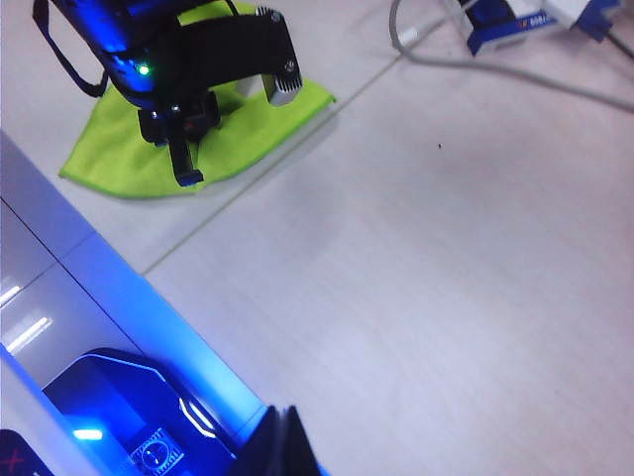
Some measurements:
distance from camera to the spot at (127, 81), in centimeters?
~28.4 cm.
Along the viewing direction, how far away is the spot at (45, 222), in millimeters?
~1171 mm.
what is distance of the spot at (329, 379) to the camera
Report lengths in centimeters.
~37.1 cm.
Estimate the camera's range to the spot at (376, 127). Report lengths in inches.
~17.7 in.
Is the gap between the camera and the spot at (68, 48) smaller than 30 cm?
No.
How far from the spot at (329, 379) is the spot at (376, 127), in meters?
~0.244 m.
